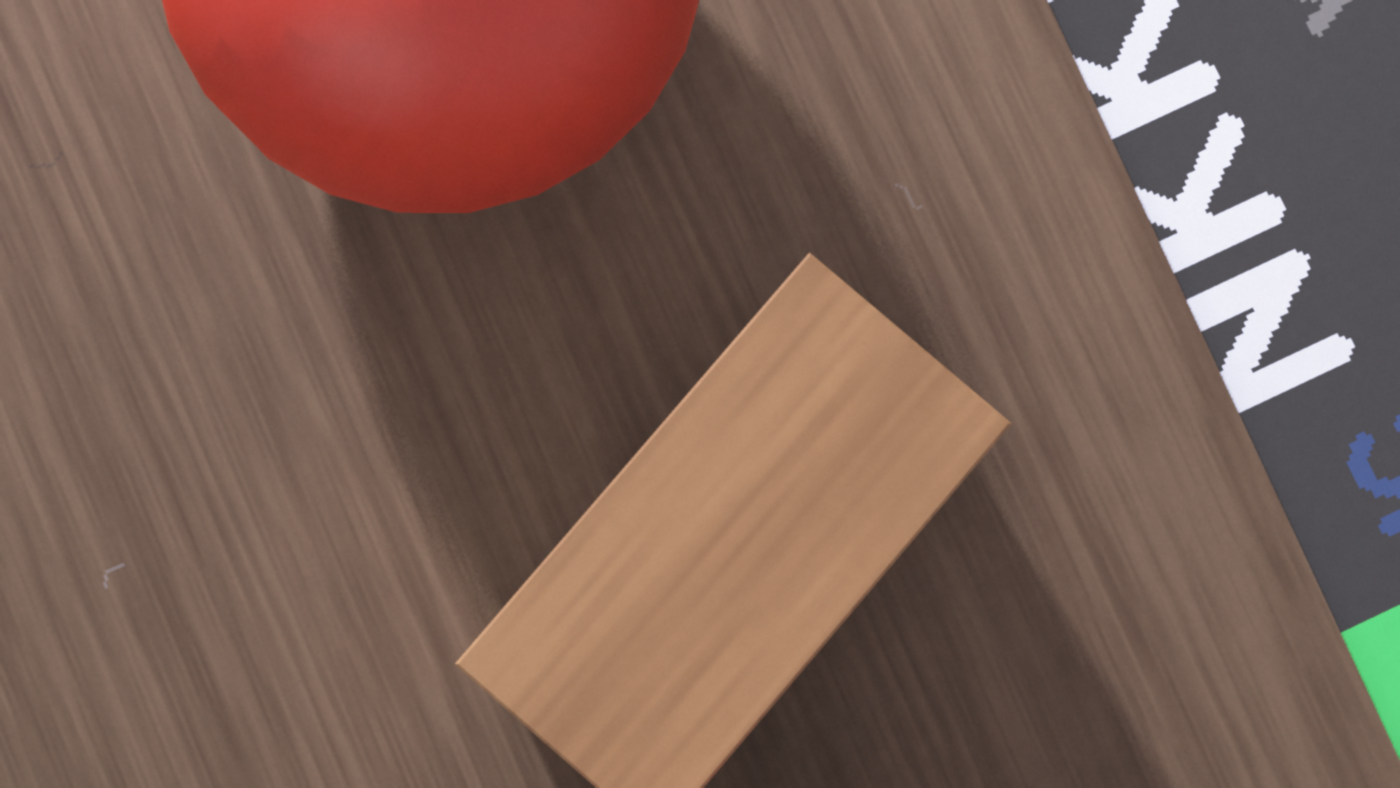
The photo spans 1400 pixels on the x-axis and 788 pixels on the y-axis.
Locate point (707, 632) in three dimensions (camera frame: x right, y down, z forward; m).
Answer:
(0.001, 0.027, 0.246)

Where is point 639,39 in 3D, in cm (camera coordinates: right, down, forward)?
(-0.7, -4.1, 25.2)

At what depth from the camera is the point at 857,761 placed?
28.8cm

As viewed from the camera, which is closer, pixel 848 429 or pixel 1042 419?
pixel 848 429

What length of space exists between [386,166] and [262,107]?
0.051 feet

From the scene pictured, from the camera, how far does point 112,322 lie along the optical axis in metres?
0.294

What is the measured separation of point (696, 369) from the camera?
293 millimetres

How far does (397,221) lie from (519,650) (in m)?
0.075

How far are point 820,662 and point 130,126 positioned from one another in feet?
0.385

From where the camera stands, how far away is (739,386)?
0.248 m

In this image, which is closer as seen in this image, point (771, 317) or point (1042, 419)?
point (771, 317)

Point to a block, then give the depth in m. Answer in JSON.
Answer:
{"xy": [734, 541], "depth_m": 0.247}

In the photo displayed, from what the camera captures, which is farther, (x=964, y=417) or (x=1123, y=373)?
(x=1123, y=373)

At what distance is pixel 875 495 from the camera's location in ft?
0.810

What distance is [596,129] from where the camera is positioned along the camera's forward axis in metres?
0.258

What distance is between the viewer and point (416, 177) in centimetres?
25.4

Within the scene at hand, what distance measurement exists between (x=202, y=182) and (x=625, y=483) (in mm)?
85

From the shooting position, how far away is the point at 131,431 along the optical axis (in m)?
0.293
